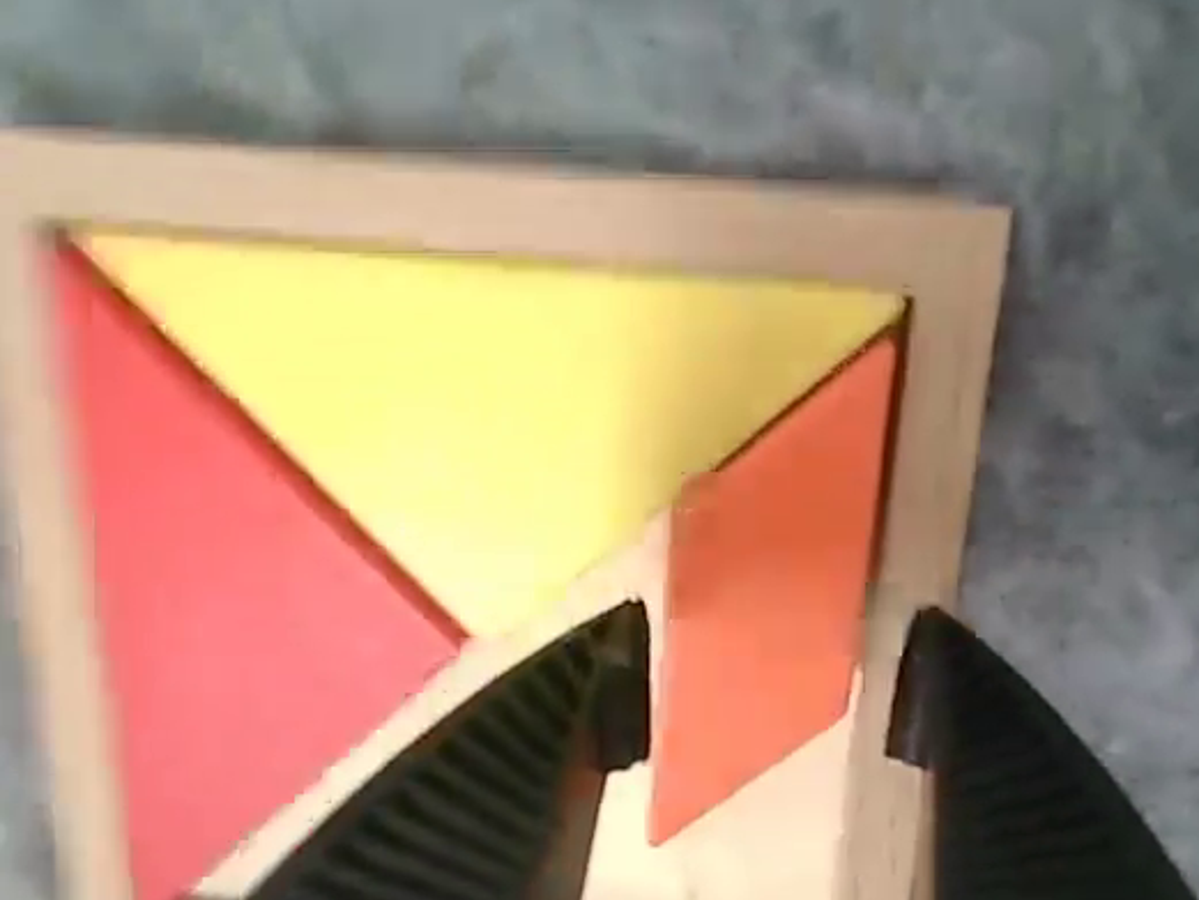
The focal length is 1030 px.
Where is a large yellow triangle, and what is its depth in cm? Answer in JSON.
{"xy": [509, 378], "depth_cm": 12.9}
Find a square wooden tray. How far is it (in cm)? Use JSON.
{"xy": [963, 378], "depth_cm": 12.7}
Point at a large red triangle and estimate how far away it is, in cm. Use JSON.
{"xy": [215, 588], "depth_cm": 13.8}
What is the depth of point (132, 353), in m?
0.129
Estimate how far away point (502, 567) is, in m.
0.136
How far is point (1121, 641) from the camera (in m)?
0.143
